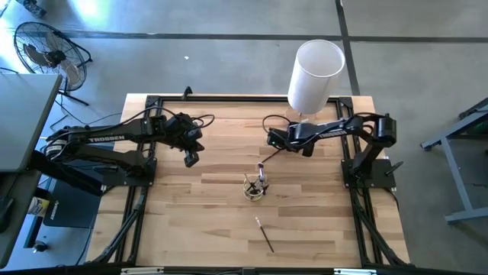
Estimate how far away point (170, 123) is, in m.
0.747
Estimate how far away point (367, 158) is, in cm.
84.2
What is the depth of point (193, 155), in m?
0.829
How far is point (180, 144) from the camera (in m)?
0.837
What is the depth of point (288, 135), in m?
0.868
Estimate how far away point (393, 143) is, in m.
0.676
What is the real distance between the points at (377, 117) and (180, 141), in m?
0.626
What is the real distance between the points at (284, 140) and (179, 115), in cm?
37.6
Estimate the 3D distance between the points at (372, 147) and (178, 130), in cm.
61.6
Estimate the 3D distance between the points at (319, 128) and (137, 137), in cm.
56.2
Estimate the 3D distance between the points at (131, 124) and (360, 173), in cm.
82.0
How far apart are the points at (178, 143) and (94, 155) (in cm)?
26.7
